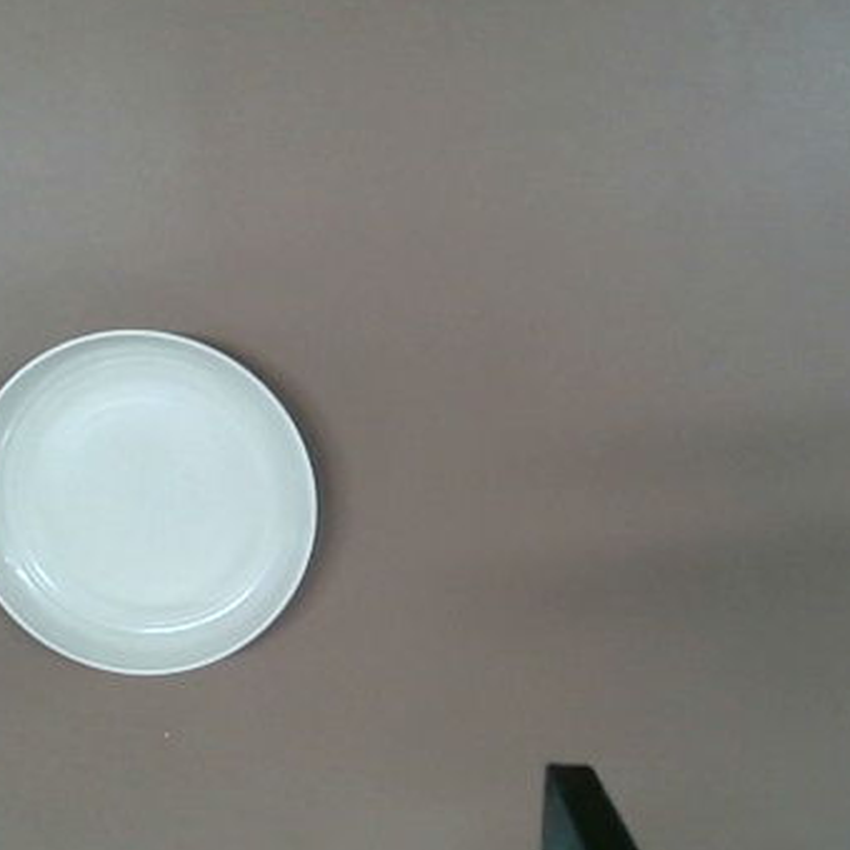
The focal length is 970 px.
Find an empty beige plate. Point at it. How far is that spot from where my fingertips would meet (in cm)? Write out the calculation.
Where the fingertips would meet: pixel (267, 786), depth ≈ 16.4 cm
Empty beige plate: pixel (141, 503), depth ≈ 56.0 cm
Ahead = object depth − fingertip depth = 56.0 − 16.4 = 39.6 cm
Right of the fingertips ≈ -9.9 cm
Down from the fingertips ≈ -1.9 cm
Total distance = √(ahead² + right² + down²) = √(39.6² + (-9.9)² + (-1.9)²) = 40.9 cm
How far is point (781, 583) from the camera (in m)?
0.566
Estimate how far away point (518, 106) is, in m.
0.522
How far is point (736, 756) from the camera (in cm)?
58.6
